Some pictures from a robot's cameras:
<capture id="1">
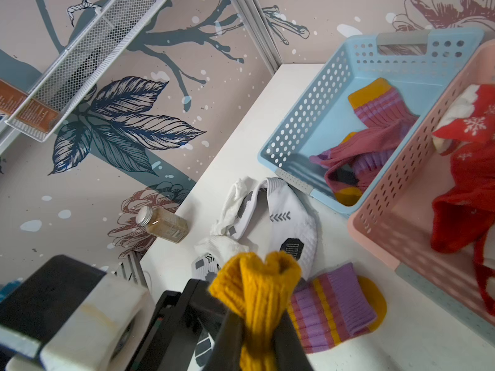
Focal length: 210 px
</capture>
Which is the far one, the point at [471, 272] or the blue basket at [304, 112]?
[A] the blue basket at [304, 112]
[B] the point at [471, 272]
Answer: [A] the blue basket at [304, 112]
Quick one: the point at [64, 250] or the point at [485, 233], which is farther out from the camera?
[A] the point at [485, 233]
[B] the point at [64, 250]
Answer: [B] the point at [64, 250]
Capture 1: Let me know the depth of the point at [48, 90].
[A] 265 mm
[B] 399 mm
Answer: [B] 399 mm
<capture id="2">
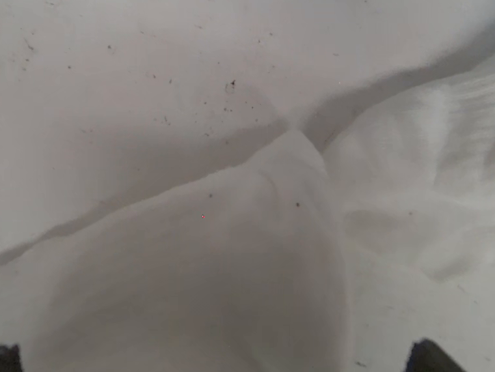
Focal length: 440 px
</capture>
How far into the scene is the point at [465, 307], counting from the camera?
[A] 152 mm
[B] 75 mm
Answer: [A] 152 mm
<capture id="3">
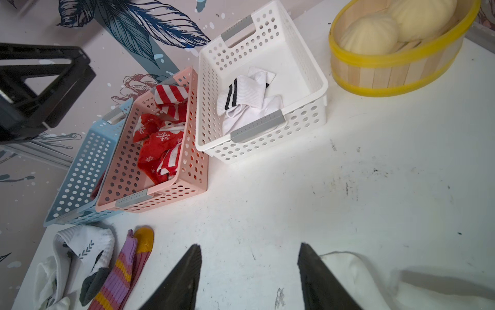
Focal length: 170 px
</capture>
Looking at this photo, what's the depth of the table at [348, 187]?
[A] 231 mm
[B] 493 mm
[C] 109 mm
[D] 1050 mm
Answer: [A] 231 mm
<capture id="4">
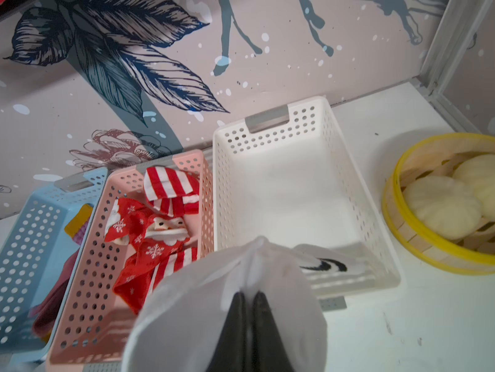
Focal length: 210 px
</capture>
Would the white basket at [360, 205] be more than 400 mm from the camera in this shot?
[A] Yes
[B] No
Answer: [B] No
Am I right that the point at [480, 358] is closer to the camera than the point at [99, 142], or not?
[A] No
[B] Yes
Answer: [B] Yes
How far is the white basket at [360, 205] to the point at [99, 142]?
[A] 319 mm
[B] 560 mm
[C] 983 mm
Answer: [B] 560 mm
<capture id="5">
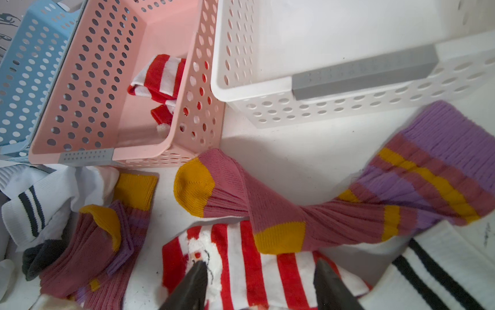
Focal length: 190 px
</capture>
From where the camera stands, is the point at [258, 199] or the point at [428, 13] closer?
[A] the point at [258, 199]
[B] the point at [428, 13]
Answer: [A] the point at [258, 199]
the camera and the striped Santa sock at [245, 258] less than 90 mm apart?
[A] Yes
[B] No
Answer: [B] No
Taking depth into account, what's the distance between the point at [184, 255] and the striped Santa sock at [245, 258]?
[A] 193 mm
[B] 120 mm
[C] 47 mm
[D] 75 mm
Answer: [D] 75 mm
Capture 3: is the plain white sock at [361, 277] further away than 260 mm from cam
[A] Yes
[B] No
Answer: [B] No
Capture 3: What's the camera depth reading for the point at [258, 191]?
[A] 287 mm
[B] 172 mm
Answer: [A] 287 mm
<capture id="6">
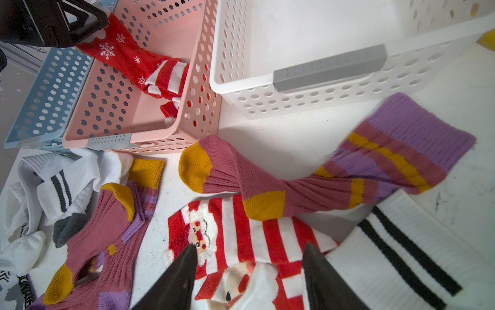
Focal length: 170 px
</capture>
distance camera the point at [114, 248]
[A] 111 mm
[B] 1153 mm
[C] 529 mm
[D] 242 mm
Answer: [D] 242 mm
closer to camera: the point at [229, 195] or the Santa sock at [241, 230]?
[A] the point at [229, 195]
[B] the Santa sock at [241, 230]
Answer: [B] the Santa sock at [241, 230]
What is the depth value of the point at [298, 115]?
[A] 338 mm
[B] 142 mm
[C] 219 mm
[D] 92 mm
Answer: [C] 219 mm
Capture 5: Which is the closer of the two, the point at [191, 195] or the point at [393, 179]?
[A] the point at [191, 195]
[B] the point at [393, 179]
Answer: [B] the point at [393, 179]
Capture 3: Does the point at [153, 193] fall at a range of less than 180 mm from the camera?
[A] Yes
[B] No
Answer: [B] No
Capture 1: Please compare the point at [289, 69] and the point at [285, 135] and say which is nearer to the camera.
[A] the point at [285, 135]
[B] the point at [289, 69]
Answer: [A] the point at [285, 135]
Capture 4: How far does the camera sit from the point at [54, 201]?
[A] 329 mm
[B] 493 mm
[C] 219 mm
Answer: [B] 493 mm
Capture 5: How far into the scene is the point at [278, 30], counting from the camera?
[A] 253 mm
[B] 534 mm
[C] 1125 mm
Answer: [A] 253 mm
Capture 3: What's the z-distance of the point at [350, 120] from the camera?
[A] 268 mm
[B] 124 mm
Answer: [A] 268 mm
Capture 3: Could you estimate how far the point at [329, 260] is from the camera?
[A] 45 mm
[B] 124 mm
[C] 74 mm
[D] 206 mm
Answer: [D] 206 mm
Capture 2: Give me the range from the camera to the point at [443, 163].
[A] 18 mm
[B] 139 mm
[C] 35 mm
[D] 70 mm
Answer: [B] 139 mm
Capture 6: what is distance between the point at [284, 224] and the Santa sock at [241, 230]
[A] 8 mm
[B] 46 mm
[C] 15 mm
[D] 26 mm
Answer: [B] 46 mm
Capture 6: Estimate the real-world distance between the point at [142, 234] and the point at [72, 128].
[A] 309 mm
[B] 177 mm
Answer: [B] 177 mm
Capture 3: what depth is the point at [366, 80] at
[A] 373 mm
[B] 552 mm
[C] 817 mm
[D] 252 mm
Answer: [D] 252 mm
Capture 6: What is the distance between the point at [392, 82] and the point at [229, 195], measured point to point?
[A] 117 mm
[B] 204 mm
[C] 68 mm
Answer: [B] 204 mm
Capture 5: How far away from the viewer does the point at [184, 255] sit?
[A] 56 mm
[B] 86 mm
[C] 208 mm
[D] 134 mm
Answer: [C] 208 mm
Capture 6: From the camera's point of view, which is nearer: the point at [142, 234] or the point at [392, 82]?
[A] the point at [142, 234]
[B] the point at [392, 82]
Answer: [B] the point at [392, 82]
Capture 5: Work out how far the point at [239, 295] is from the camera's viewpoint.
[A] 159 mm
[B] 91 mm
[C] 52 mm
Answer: [A] 159 mm
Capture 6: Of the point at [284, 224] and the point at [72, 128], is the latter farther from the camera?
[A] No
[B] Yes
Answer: [B] Yes
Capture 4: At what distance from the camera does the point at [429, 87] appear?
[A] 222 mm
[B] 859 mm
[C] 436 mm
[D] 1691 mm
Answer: [C] 436 mm
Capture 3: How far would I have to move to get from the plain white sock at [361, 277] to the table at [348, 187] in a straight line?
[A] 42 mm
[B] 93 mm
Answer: [B] 93 mm
